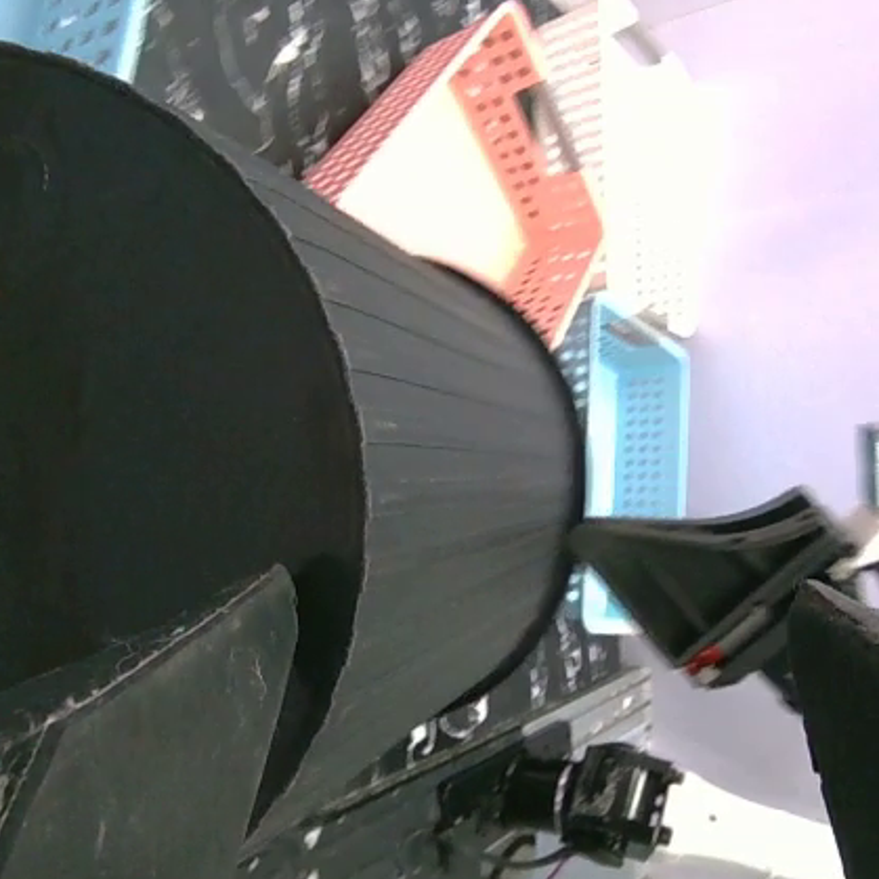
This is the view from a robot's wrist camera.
**Question:** Is the robot's tool lined up with the large container at <254, 441>, allowing 4 centimetres of error? (Y/N)
**Answer:** N

**Question:** Estimate the left/right move needed to align the gripper with the light blue basket at <76, 13>. (in cm) Use signs: + is right.
**Answer:** -22.0

**Question:** In the direction the fingers point, how far is the large container at <254, 441> ahead of the jaws? (in cm)
**Answer:** 3.0

**Question:** how far in front of the tool tip is the light blue basket at <76, 13>, along the approach
(in cm)
**Answer:** 32.5

